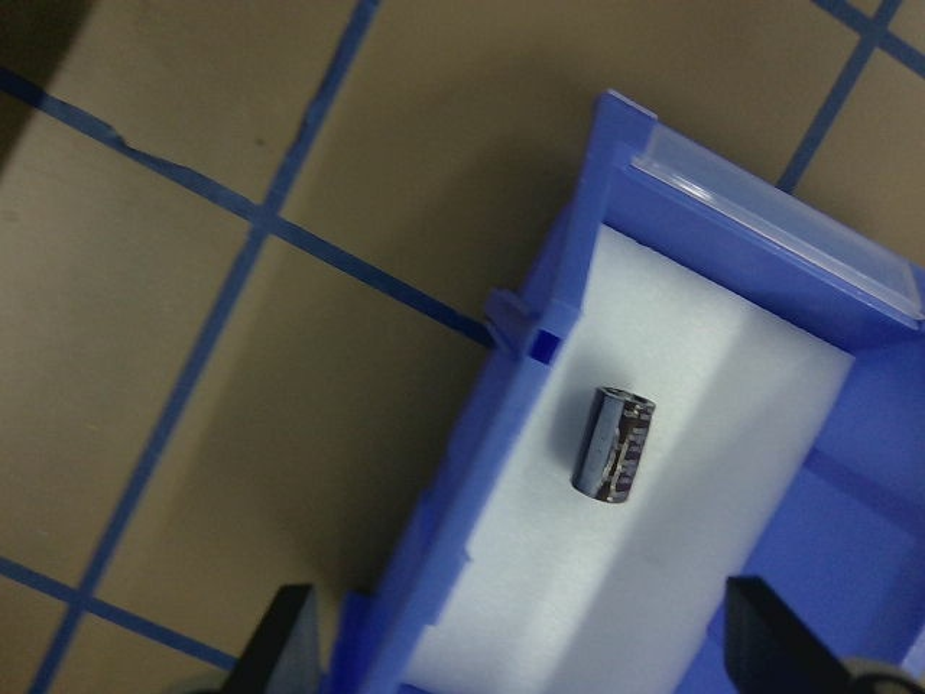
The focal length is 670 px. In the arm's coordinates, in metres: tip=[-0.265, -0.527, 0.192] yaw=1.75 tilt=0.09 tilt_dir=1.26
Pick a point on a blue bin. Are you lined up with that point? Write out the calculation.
Blue bin: at (477, 479)
Spot straight below the gripper: (480, 474)
Error right in the picture ≈ -0.001 m
Error up in the picture ≈ -0.002 m
Picture right, in the arm's axes = (cos(yaw), sin(yaw)) = (cos(1.75), sin(1.75)) = (-0.178, 0.984)
Picture up, in the arm's axes = (-sin(yaw), cos(yaw)) = (-0.984, -0.178)
Move = error right * picture right + error up * picture up = -0.001 * (-0.178, 0.984) + (-0.002) * (-0.984, -0.178) = (0.002, -0.001) m
New position = tip + move = (-0.265, -0.527) + (0.002, -0.001) = (-0.263, -0.528) m
Distance to move = sqrt(0.002^2 + (-0.001)^2) = 0.002 m
Lined up (within 0.02 m)? 0.002 < 0.02, so yes
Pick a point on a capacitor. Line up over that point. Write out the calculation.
Capacitor: at (614, 444)
Spot straight below the gripper: (480, 474)
Error right in the picture ≈ 0.078 m
Error up in the picture ≈ -0.017 m (as if seen from straight overhead; perspective puts the point's pixel above the landing spot)
Picture right, in the arm's axes = (cos(yaw), sin(yaw)) = (cos(1.75), sin(1.75)) = (-0.178, 0.984)
Picture up, in the arm's axes = (-sin(yaw), cos(yaw)) = (-0.984, -0.178)
Move = error right * picture right + error up * picture up = 0.078 * (-0.178, 0.984) + (-0.017) * (-0.984, -0.178) = (0.003, 0.080) m
New position = tip + move = (-0.265, -0.527) + (0.003, 0.080) = (-0.262, -0.447) m
Distance to move = sqrt(0.003^2 + 0.080^2) = 0.080 m
Already lined up (within 0.02 m)? 0.080 >= 0.02, so no
